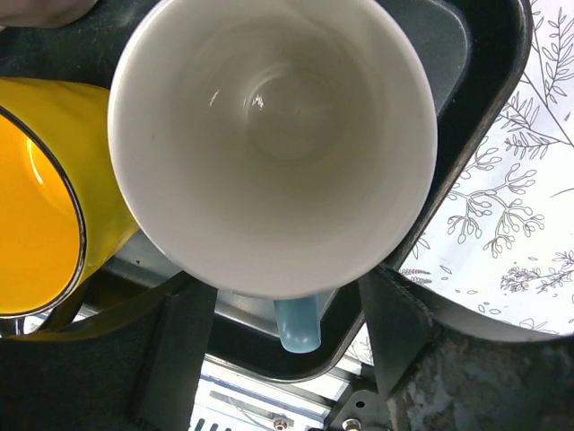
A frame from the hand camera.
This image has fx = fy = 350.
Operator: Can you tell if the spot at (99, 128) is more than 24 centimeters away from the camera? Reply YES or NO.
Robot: NO.
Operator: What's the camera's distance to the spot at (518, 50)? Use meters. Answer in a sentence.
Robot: The range from the camera to the spot at (518, 50) is 0.144 meters.
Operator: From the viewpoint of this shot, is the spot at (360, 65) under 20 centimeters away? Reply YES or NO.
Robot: YES.
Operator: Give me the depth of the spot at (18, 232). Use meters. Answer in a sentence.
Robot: The z-distance from the camera to the spot at (18, 232) is 0.172 meters.
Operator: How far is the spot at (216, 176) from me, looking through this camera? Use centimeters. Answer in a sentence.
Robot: The range from the camera to the spot at (216, 176) is 12.8 centimeters.
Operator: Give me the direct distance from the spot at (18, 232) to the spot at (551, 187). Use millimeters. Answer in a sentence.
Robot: The Euclidean distance from the spot at (18, 232) to the spot at (551, 187) measures 278 millimeters.
